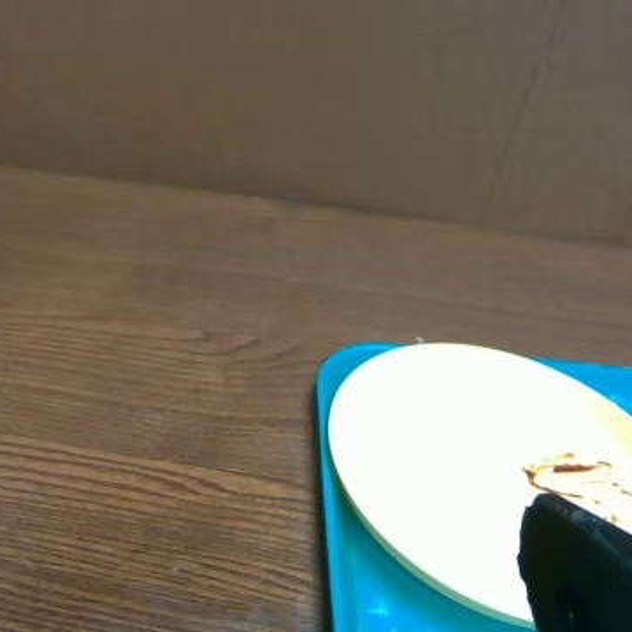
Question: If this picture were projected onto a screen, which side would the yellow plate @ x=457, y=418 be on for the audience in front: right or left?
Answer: Right.

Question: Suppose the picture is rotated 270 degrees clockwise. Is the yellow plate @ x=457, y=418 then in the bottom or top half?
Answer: Top.

